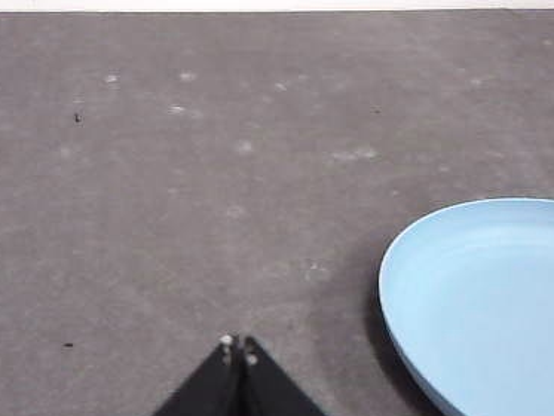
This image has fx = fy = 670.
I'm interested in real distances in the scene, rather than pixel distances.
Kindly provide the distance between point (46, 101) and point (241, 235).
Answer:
around 23.1 cm
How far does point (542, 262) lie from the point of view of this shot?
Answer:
around 37.7 cm
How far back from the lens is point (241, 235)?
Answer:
around 38.4 cm
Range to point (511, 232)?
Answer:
around 38.7 cm
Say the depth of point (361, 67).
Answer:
around 64.1 cm
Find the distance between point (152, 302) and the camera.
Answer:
around 32.6 cm
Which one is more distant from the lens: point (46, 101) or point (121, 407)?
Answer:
point (46, 101)
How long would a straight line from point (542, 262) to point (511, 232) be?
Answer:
around 2.3 cm
